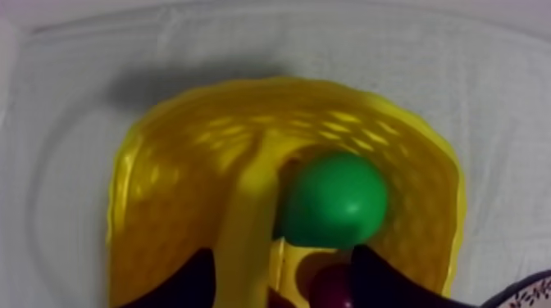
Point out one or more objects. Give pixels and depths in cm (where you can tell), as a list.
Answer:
- green pear [336,200]: 20.4 cm
- small red fruit [332,288]: 21.8 cm
- banana [245,231]
- yellow basket [164,180]: 20.4 cm

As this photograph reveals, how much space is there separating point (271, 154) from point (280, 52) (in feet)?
0.354

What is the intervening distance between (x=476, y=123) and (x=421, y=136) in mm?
154

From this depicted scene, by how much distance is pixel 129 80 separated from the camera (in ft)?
0.957

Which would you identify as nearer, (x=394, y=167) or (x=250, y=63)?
(x=394, y=167)

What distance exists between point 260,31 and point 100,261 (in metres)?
0.285

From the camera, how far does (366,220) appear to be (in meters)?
0.205

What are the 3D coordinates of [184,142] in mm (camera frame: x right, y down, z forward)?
(-59, -9, 202)

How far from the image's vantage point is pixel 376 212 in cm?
20.6

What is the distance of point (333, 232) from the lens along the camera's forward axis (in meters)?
0.207

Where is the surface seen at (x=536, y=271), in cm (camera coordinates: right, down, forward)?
(29.6, 12.9, 25.1)

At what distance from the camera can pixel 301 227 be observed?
0.215 metres

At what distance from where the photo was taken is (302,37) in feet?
0.924

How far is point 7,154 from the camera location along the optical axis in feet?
0.977

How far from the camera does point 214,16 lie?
28.9 centimetres

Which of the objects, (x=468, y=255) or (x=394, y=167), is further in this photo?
(x=468, y=255)

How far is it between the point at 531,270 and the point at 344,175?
10.66 inches

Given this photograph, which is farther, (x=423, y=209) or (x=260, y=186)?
(x=260, y=186)
